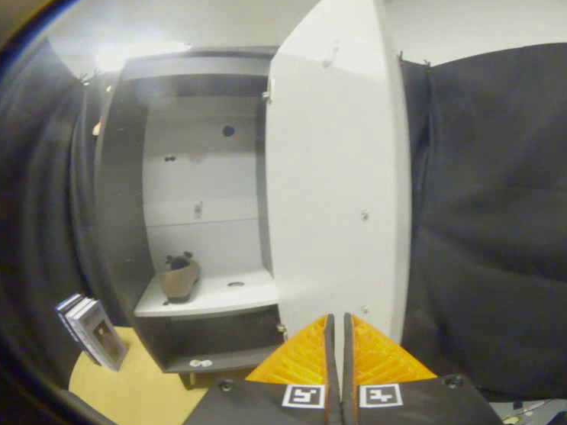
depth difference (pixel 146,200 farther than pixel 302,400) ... 52.7 cm
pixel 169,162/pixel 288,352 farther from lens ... pixel 169,162
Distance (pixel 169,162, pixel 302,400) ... 66.1 cm
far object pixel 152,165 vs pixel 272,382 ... pixel 152,165
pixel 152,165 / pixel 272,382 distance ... 65.3 cm
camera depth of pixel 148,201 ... 58.6 cm
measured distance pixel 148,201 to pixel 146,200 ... 0.7 cm
